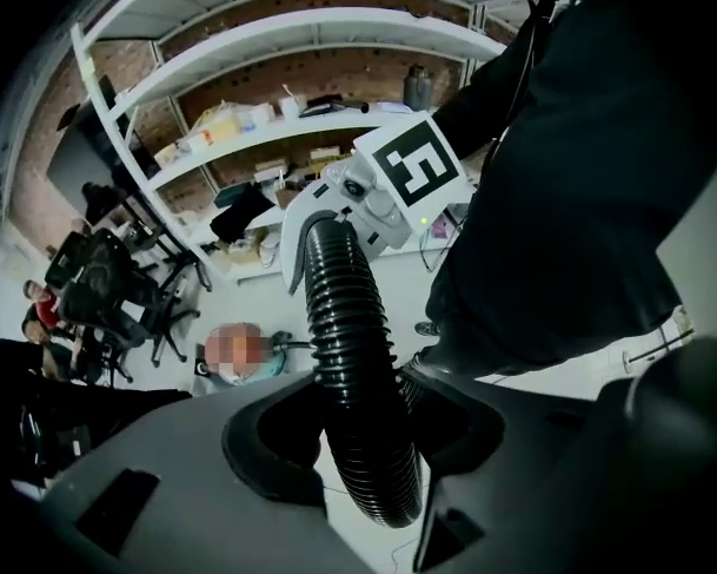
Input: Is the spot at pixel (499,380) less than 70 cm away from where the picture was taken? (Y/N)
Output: N.
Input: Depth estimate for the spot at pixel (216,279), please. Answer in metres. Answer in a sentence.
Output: Measured from the camera, the spot at pixel (216,279) is 1.50 m away.
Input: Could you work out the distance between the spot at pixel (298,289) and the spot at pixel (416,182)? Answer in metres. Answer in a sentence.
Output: Going straight from the spot at pixel (298,289) to the spot at pixel (416,182) covers 1.42 m.
